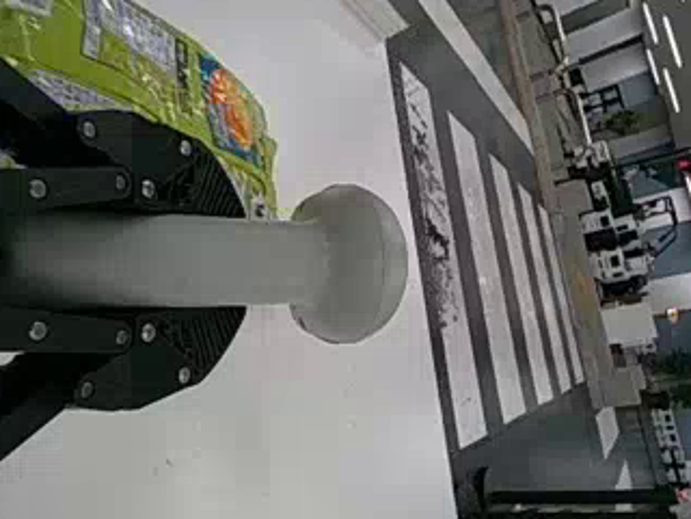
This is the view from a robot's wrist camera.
> The surface at (584, 295): more than 10 metres from the lens or not?
no
> As seen in the photo, which lies farther from the camera: the surface at (674, 429) or the surface at (353, 46)?
the surface at (674, 429)
> Straight-line distance, the surface at (448, 221) to the surface at (674, 429)? Round it.
13.1 metres
> Where along the depth axis is the surface at (448, 221), counting from the camera? Round it.
2.9 metres
> How far are the surface at (540, 107) and the surface at (584, 295) from each other? Round it.
2.9 metres
> What's the range from the camera to the surface at (337, 496)? Round it.
0.4 metres
> For this image, determine the depth of the surface at (540, 107). Round it.
6.8 metres
